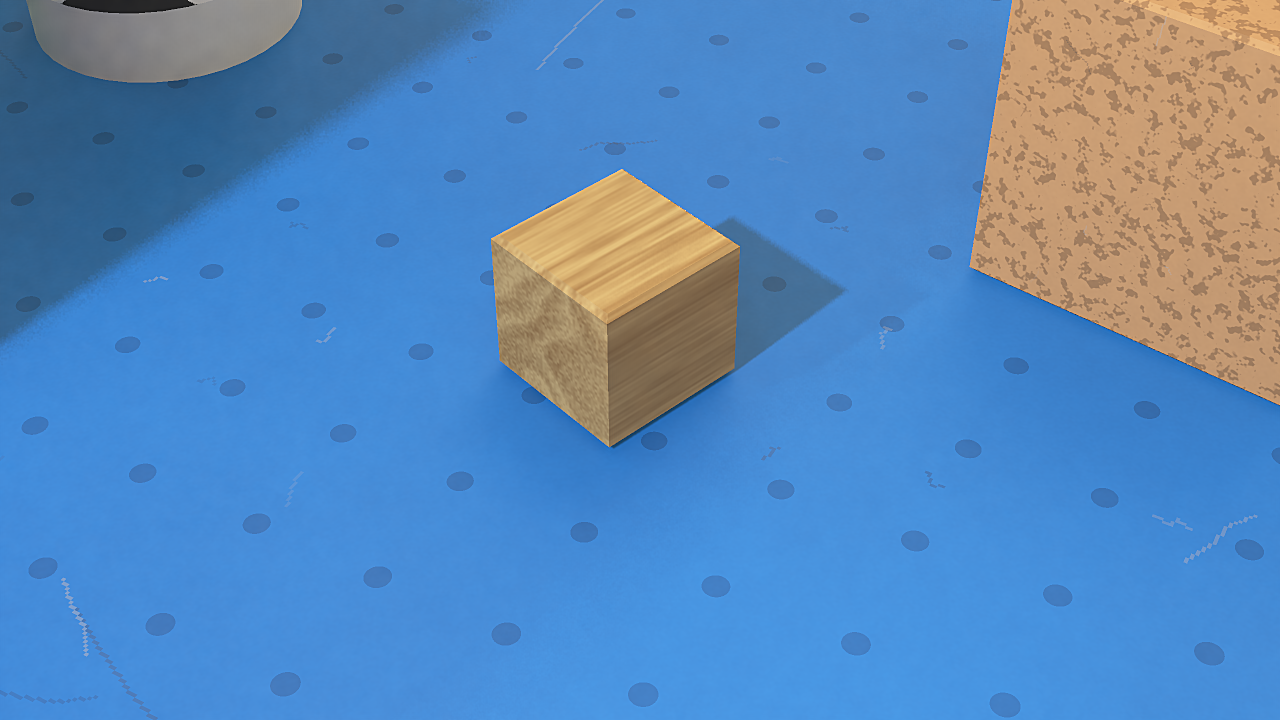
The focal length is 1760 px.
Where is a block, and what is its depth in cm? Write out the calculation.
Location: (616, 304)
Edge pixels: (557, 204), (681, 401)
Span in the image = √((681 − 557)² + (401 − 204)²) = 233 px
Real span ≈ 3.5 cm
Distance = focal length × real span / span in the image = 1760 × 3.5 / 233 = 26.4 cm
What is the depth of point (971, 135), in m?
0.319
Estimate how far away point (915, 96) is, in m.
0.329
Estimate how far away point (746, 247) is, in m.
0.295
